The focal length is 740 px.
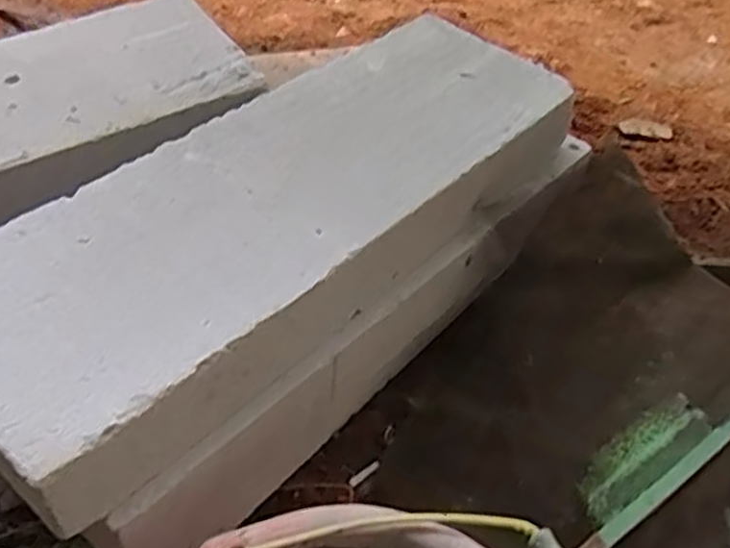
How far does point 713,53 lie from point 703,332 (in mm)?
823

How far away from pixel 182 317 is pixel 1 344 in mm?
113

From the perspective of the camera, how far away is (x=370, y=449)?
2.289 ft

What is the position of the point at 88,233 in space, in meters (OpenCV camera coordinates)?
(-0.202, -0.030, 0.550)

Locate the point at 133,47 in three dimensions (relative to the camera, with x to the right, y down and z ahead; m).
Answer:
(-0.223, -0.219, 0.731)

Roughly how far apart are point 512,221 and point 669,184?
0.51m

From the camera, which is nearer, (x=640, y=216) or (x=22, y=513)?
(x=22, y=513)

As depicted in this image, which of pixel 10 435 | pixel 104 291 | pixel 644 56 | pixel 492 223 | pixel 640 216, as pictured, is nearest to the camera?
pixel 10 435

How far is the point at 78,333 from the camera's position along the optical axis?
48.9 cm

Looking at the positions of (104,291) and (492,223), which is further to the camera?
(492,223)

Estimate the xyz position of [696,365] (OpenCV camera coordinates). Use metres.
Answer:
(0.342, 0.094, 0.751)

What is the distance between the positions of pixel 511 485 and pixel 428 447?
8.3cm

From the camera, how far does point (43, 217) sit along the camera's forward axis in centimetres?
56.0

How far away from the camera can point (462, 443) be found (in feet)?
2.29

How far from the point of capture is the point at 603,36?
1.41 m

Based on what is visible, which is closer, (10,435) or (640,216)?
(10,435)

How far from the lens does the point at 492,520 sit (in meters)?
0.49

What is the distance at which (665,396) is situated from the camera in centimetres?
72.8

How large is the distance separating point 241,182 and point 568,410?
0.38 meters

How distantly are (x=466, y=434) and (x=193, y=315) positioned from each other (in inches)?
12.54

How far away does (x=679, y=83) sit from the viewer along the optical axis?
1334 mm

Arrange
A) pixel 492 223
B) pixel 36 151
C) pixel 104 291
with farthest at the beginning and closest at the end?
1. pixel 492 223
2. pixel 36 151
3. pixel 104 291

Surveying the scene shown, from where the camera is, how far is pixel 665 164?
3.700ft
